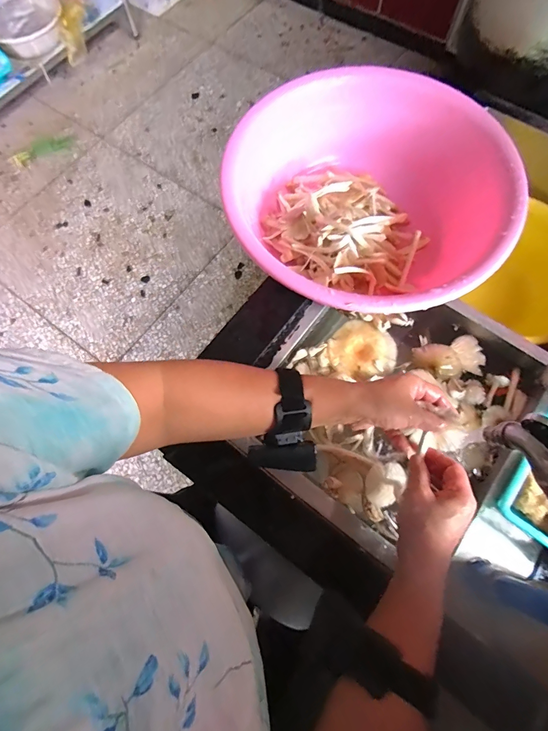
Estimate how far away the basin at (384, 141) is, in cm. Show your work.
Edges: (220, 193), (529, 193)
True size: about 42.7 cm
Size in the image = 529 - 220 = 309 px
Focal length: about 350 px
Depth = focal length * true size / size in the image = 350 * 42.7 / 309 = 48.4 cm
